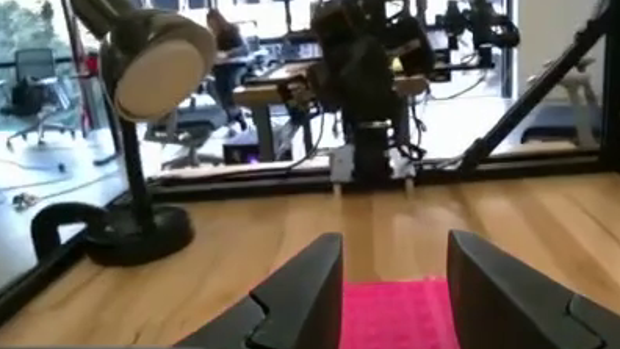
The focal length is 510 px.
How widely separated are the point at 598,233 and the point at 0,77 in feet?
17.737

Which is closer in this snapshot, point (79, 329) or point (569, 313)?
point (569, 313)

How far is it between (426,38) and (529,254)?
0.858ft

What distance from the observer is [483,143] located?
74.2 cm

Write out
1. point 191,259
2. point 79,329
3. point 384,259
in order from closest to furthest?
point 79,329, point 384,259, point 191,259

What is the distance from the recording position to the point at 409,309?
0.339 m

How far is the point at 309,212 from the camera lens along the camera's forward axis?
2.310 feet

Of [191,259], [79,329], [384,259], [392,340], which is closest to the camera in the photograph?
[392,340]

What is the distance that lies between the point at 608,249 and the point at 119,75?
525 mm

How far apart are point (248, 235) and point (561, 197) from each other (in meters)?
0.414

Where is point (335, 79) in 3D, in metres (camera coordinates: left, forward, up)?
(-0.030, 0.564, 0.106)

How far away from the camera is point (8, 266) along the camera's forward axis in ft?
9.475

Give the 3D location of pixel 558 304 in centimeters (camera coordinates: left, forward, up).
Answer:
(-3.5, 6.8, -1.8)

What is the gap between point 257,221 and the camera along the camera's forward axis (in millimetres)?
695

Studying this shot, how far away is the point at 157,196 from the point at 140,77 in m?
0.333

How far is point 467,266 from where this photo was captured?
0.290ft

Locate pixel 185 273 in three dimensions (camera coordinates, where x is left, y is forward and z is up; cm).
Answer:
(13.6, 57.4, -10.9)

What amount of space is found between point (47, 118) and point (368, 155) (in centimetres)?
486.5

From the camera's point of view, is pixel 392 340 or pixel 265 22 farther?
pixel 265 22

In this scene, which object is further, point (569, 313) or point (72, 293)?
point (72, 293)

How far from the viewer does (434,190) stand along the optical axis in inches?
28.75

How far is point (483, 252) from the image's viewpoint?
0.090m

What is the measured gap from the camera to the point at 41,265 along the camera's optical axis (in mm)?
597
